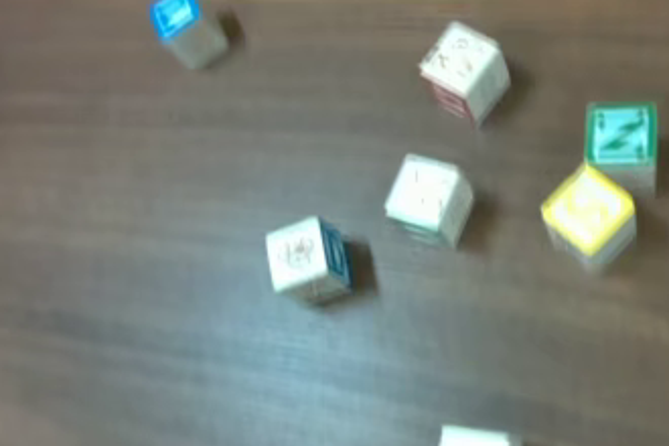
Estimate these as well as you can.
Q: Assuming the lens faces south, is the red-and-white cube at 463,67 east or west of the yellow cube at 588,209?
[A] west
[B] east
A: [B] east
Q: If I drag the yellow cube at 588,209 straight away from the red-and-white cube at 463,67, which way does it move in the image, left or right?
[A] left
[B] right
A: [B] right
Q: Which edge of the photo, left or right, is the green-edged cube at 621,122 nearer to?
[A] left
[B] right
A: [B] right
